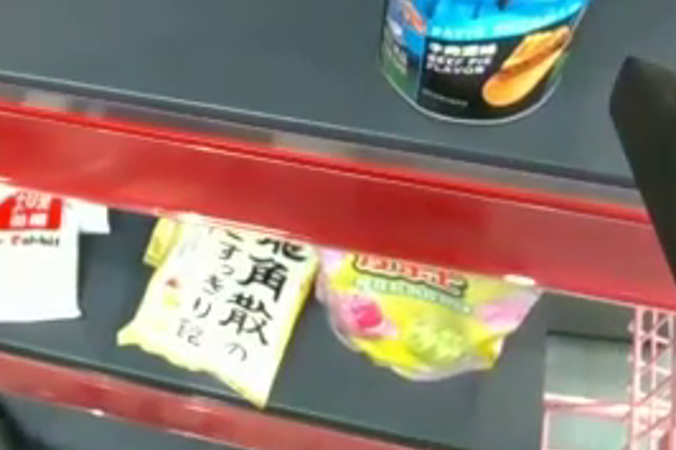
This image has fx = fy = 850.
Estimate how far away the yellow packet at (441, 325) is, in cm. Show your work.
Physical size ≈ 13.4 cm
Opposite edges: (326, 308), (509, 335)
Size in pixels = √((509 - 326)² + (335 - 308)²) = 185 px
Distance = focal length × physical size / size in pixels = 850 × 13.4 / 185 = 61.6 cm
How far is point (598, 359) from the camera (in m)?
1.13
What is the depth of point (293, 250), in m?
0.71
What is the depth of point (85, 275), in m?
0.74
